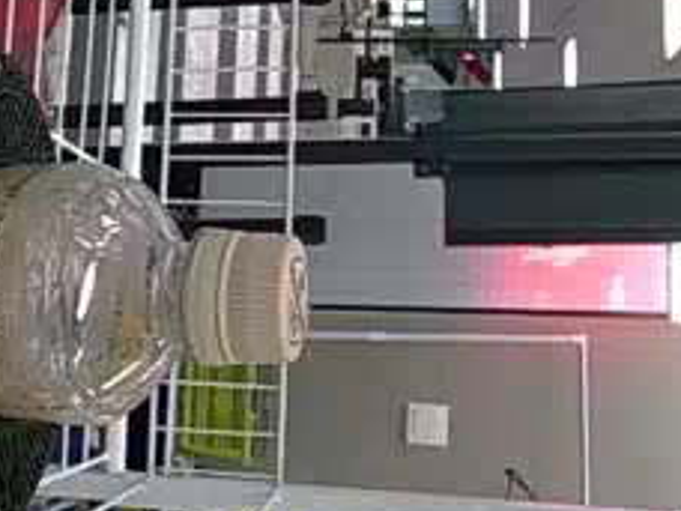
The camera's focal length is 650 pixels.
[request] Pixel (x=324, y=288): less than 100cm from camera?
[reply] no
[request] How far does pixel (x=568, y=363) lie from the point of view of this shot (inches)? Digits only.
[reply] 76.6
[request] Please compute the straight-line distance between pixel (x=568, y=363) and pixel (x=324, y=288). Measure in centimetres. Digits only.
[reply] 76.4
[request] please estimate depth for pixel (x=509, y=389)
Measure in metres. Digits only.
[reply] 1.951
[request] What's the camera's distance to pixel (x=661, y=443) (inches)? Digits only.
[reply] 75.3
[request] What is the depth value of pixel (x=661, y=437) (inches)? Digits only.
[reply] 75.4
